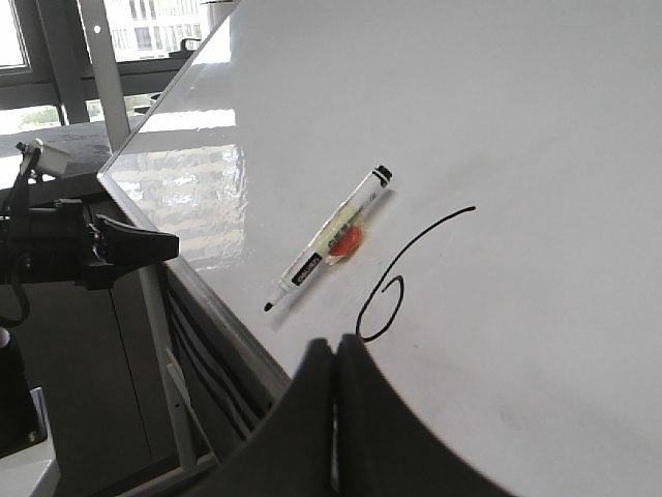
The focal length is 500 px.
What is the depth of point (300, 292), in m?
0.39
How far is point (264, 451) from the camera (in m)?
0.07
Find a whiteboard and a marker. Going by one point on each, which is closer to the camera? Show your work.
Whiteboard: pixel (515, 109), depth ~ 34.8 cm
Marker: pixel (378, 178), depth ~ 38.8 cm
Depths: 34.8 < 38.8
Closer: whiteboard
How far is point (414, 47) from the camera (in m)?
0.47
